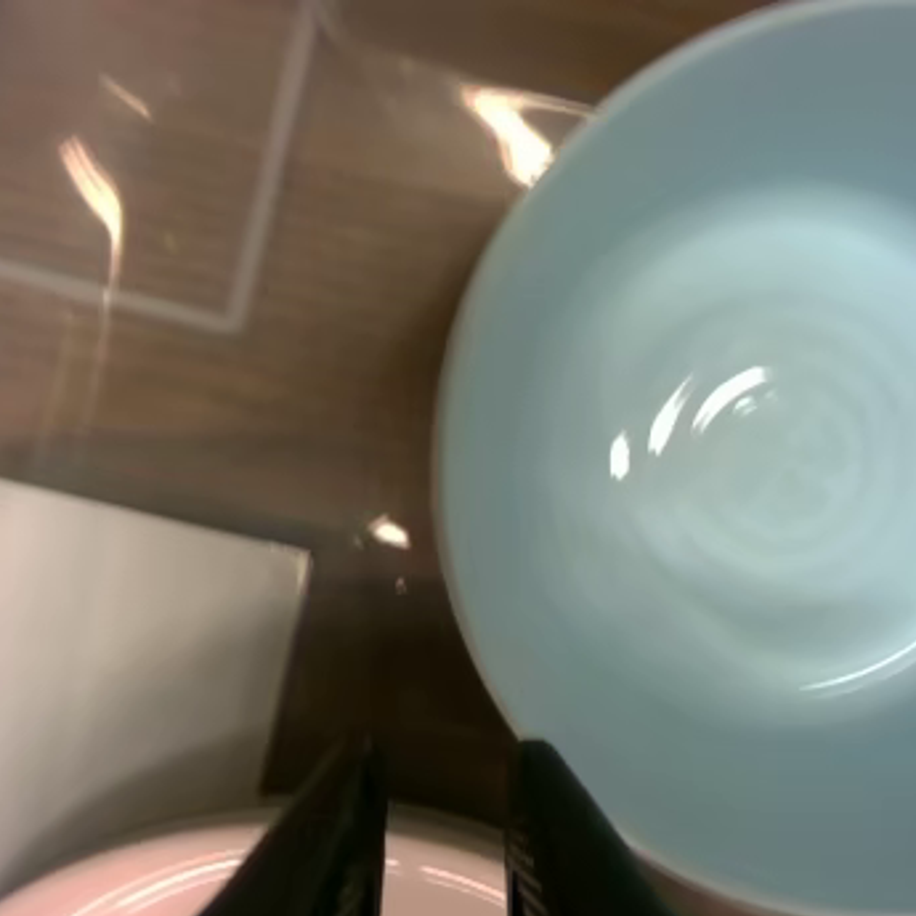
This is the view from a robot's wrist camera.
[INFO] forward gap from the fingertips along the approach axis to the blue bowl located at x=866, y=434 (inches): 2.7
[INFO] the blue bowl located at x=866, y=434 L/R of the jaws: right
[INFO] Wrist-cam up/down from the tool axis toward the blue bowl located at x=866, y=434: up
